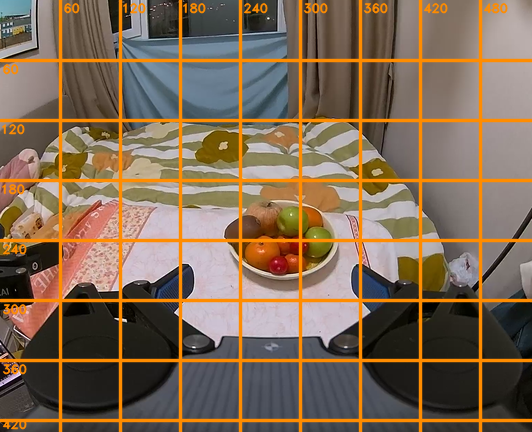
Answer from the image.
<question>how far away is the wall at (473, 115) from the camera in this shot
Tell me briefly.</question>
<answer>659 millimeters.</answer>
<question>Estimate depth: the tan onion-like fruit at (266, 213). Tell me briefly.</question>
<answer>The depth is 448 millimeters.</answer>
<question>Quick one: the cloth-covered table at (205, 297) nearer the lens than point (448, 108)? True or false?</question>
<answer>True</answer>
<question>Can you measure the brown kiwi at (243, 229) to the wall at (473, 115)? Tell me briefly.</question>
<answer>925 millimeters</answer>
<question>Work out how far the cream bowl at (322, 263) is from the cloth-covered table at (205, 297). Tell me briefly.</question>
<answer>Roughly 194 millimeters.</answer>
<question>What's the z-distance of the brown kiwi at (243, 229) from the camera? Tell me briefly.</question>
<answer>416 millimeters or so.</answer>
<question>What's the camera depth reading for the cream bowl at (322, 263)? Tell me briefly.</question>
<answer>Its depth is about 398 millimeters.</answer>
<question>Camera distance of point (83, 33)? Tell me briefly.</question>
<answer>958 millimeters or so.</answer>
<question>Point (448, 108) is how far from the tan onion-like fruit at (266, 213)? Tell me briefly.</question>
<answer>Somewhere around 947 millimeters.</answer>
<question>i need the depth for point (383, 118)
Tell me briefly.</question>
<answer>Roughly 1362 millimeters from the viewpoint.</answer>
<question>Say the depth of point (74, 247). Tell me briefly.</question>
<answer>446 millimeters from the camera.</answer>
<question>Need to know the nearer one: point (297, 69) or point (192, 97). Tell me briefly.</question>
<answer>That would be point (297, 69).</answer>
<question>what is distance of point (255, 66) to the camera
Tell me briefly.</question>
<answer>It's 1390 millimeters away.</answer>
